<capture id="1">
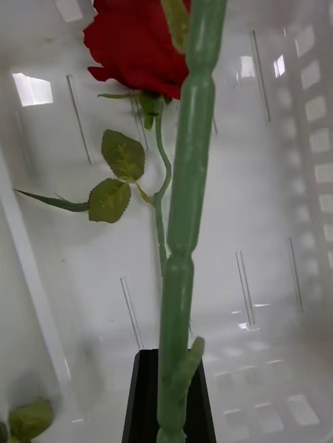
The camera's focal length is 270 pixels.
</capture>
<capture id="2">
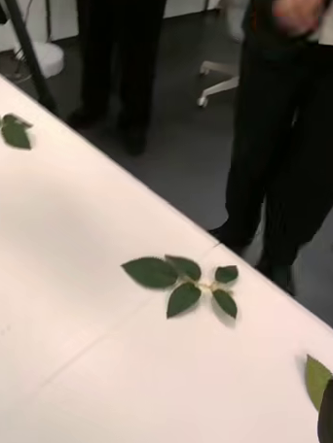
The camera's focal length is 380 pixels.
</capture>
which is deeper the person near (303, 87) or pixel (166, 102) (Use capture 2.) pixel (166, 102)
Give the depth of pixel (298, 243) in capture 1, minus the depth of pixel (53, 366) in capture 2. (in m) -0.170
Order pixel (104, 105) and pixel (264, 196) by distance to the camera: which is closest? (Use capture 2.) pixel (264, 196)
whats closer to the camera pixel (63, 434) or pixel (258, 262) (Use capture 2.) pixel (63, 434)
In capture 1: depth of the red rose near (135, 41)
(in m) 0.175
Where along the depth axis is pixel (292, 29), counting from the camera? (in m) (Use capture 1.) 0.210
